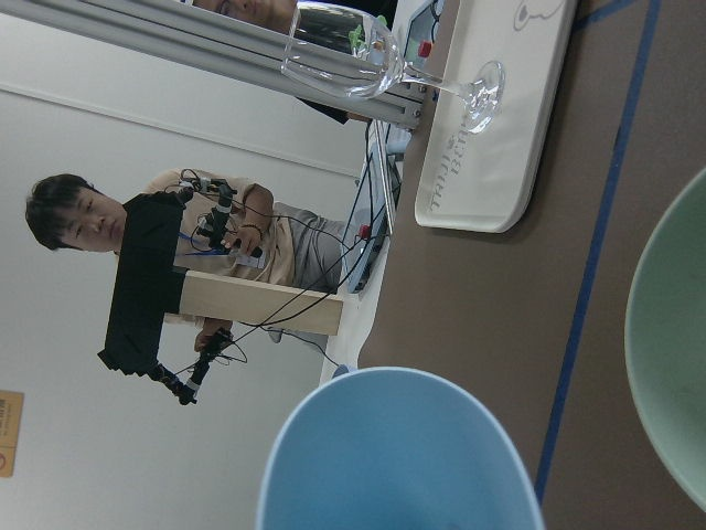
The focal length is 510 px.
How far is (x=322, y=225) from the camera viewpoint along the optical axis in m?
1.621

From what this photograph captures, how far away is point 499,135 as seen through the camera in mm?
457

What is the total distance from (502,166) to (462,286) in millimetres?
113

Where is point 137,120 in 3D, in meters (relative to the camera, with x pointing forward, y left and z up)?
(2.294, 0.967, 0.658)

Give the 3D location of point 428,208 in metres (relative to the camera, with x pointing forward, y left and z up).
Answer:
(0.574, -0.084, 0.067)

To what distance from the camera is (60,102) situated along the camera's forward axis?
2216 mm

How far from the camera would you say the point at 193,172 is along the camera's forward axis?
1.347 metres

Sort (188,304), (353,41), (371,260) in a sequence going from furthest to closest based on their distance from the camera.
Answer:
(188,304)
(371,260)
(353,41)

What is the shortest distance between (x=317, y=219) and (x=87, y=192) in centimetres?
66.3

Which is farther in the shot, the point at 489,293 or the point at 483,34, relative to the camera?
the point at 483,34

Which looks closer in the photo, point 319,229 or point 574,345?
point 574,345

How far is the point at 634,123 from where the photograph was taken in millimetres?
303

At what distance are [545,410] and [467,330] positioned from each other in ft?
0.415

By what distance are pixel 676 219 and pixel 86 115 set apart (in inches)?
98.97

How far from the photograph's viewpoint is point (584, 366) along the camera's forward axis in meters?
0.307

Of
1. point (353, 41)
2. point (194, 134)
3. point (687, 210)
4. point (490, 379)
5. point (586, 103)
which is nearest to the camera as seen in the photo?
point (687, 210)

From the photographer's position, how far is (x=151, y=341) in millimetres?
1207

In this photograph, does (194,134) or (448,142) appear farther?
(194,134)

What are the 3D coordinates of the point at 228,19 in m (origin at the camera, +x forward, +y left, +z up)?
(0.588, 0.143, 0.285)

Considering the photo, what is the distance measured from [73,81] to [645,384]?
256.5 cm

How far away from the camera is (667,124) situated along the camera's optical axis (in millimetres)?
279

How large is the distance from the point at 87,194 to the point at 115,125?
1.023m

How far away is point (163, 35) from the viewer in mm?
576
